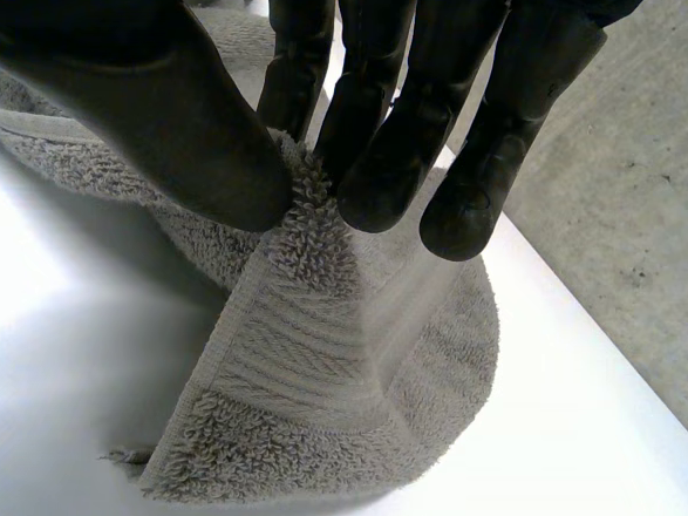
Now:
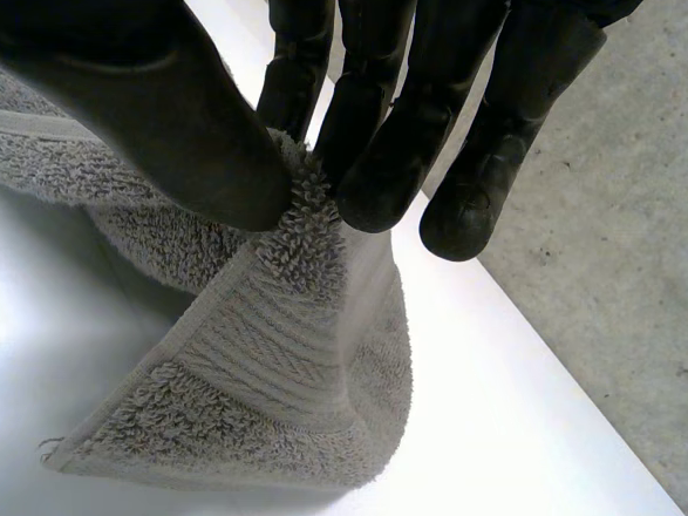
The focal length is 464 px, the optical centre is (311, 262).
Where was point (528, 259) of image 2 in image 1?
[618, 280]
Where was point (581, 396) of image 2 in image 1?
[684, 434]
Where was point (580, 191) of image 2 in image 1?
[682, 207]
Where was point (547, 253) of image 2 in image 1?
[642, 274]
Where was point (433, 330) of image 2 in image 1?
[525, 354]
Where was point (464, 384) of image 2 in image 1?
[563, 415]
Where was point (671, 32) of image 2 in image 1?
out of view
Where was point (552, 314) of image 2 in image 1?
[646, 341]
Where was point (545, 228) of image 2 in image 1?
[639, 246]
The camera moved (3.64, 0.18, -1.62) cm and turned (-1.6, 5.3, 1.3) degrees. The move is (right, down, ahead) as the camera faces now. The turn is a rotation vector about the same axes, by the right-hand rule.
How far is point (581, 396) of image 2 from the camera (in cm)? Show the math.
Match in image 1: (684, 434)
Lens distortion: small
With the camera's turn undone = (684, 434) rotated by (1.6, -5.3, -1.3) degrees = (618, 401)
Shift in x = 618 - 581 = 37 px
Pixels from centre = 618 - 311 = 307 px
Depth = (focal length * move right - pixels from centre * move ahead) / shift = (464 * 3.64 - 307 * (-1.62)) / 37 = (1688.96 - (-497.34)) / 37 = 2186.3 / 37 = 59.1 cm
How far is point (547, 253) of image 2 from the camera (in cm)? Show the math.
Match in image 1: (642, 274)
Lens distortion: small
With the camera's turn undone = (642, 274) rotated by (1.6, -5.3, -1.3) degrees = (581, 254)
Shift in x = 581 - 547 = 34 px
Pixels from centre = 581 - 311 = 270 px
Depth = (focal length * move right - pixels from centre * move ahead) / shift = (464 * 3.64 - 270 * (-1.62)) / 34 = (1688.96 - (-437.4)) / 34 = 2126.36 / 34 = 62.5 cm
